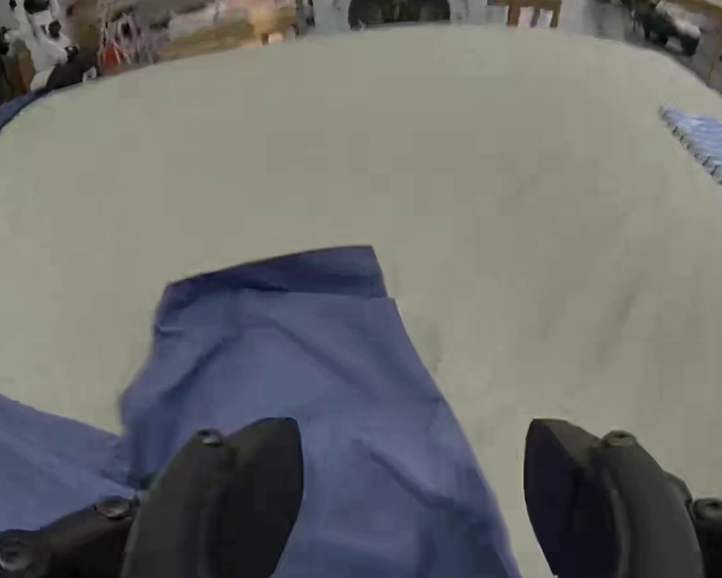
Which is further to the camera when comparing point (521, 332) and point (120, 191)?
point (120, 191)

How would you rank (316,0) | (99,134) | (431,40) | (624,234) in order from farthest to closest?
(316,0) → (431,40) → (99,134) → (624,234)

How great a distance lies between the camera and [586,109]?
382mm

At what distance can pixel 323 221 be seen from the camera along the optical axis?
0.973 feet

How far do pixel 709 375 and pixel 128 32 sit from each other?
499.6 centimetres

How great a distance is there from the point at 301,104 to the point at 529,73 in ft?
1.12

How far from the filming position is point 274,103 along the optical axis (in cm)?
44.6

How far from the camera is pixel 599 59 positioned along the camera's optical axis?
508 millimetres

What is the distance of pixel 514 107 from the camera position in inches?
15.28

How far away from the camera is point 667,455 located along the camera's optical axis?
15.2 cm

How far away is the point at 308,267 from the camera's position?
0.773 feet

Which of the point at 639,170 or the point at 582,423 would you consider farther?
the point at 639,170

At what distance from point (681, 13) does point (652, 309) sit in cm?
475.9

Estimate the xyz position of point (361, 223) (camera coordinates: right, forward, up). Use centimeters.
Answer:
(0.0, 29.0, 5.1)

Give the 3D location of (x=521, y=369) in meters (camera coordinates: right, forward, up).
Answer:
(0.094, 0.203, -0.049)

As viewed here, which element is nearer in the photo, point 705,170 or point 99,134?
point 705,170

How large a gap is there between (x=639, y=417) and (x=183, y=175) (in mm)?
452

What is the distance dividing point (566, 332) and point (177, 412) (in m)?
0.25

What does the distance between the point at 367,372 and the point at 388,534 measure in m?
0.09

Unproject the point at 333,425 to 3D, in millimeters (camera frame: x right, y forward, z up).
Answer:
(-16, 192, -73)

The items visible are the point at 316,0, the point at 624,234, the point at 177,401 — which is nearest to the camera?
the point at 177,401

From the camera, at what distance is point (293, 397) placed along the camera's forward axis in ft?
0.68

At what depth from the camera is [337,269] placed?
23.2 cm
